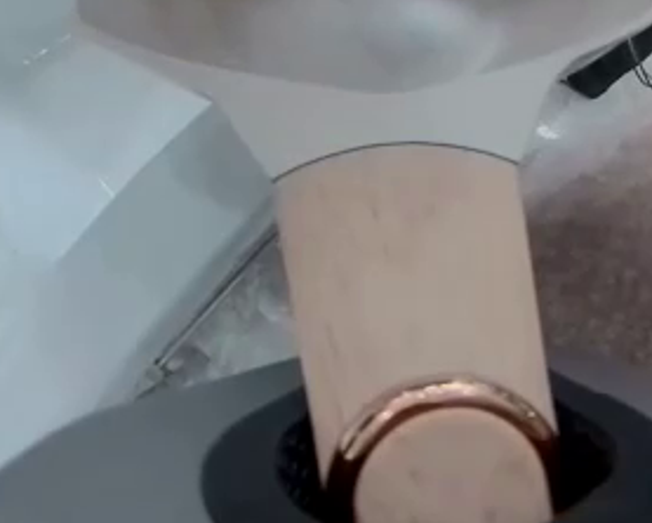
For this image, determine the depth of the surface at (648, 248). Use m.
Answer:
0.087
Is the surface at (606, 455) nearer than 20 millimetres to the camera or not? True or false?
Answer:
false
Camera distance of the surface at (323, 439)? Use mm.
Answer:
70
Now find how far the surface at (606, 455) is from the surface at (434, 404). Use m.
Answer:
0.035
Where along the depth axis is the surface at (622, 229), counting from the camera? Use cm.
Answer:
10.1
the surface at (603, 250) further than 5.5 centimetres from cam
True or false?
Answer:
true
